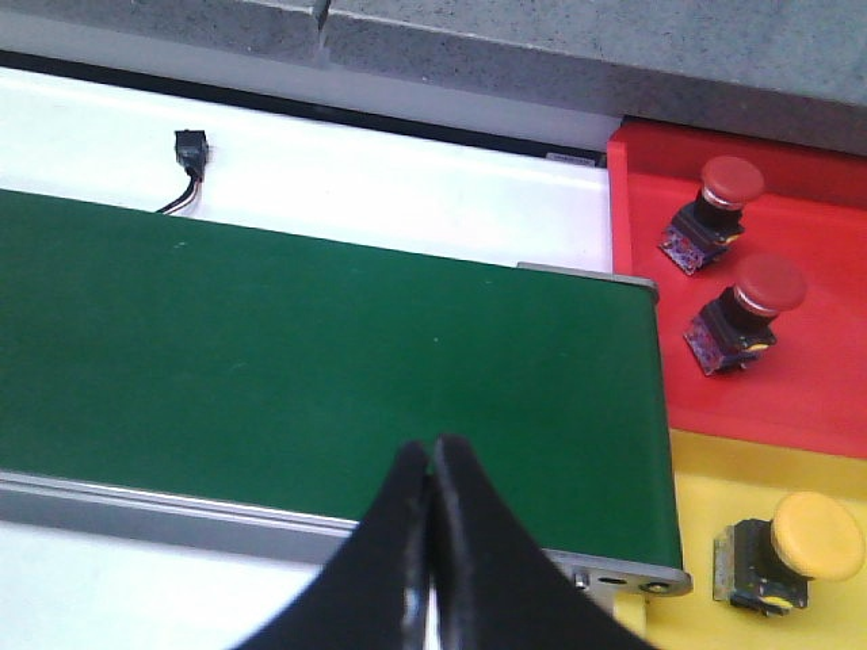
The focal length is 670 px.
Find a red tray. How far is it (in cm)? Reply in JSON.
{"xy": [799, 398], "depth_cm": 40.9}
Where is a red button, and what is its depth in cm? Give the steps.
Pixel: (729, 176)
Edges: (704, 165), (760, 193)
Size in the image = √((760 − 704)² + (193 − 165)²) = 63 px
True size ≈ 3.6 cm
Distance = focal length × true size / size in the image = 670 × 3.6 / 63 = 38.3 cm
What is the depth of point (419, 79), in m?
0.471
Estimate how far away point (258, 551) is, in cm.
32.1
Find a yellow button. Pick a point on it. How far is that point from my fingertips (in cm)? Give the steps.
Where the fingertips would meet: at (446, 492), depth ≈ 11.7 cm
Yellow button: at (817, 538), depth ≈ 28.0 cm
Forward = object depth − fingertip depth = 28.0 − 11.7 = 16.3 cm
Right of the fingertips ≈ 15.9 cm
Down from the fingertips ≈ 6.3 cm
Total distance = √(forward² + right² + down²) = √(16.3² + 15.9² + 6.3²) = 23.6 cm
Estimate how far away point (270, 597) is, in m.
0.321
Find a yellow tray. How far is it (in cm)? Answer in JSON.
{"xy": [729, 481], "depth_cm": 37.3}
